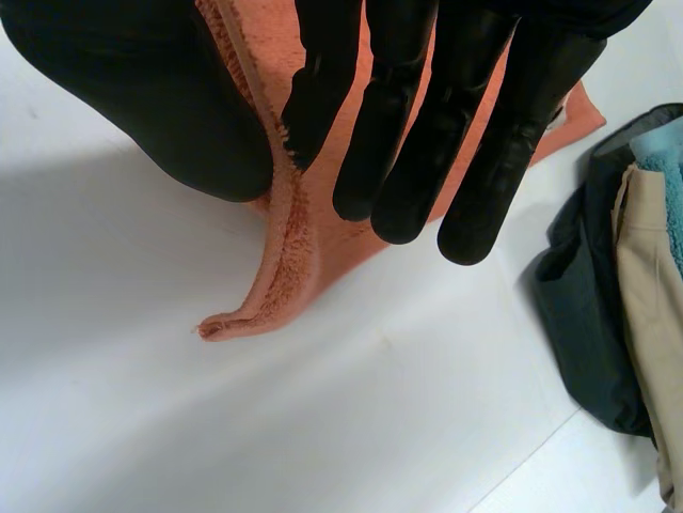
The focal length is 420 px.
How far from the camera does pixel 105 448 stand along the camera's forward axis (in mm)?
172

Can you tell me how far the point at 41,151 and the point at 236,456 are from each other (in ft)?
0.517

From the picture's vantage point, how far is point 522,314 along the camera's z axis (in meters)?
0.293

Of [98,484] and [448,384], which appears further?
[448,384]

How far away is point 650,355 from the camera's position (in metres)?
0.285

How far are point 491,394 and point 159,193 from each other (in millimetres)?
230

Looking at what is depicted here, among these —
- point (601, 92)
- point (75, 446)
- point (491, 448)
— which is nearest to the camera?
point (75, 446)

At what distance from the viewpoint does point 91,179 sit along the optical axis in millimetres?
178

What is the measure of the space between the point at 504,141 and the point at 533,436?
0.248 m

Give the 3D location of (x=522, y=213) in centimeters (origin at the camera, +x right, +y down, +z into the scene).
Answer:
(13.4, -2.9, 30.4)

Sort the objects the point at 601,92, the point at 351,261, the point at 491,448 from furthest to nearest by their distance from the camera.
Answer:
the point at 601,92
the point at 491,448
the point at 351,261

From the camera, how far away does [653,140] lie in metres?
0.276

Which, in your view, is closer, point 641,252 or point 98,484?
point 98,484

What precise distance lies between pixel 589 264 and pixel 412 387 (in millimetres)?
153

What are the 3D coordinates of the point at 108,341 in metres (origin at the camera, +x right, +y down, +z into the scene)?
(-0.097, 0.037, 0.176)

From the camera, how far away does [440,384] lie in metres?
0.252

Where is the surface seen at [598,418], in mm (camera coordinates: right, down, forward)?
(197, 125, 314)

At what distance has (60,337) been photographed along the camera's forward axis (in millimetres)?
168

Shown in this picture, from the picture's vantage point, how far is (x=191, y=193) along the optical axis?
198 mm

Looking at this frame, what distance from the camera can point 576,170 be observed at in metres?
0.341

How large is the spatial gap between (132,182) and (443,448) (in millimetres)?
222

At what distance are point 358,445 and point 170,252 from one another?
138 mm

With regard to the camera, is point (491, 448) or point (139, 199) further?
point (491, 448)
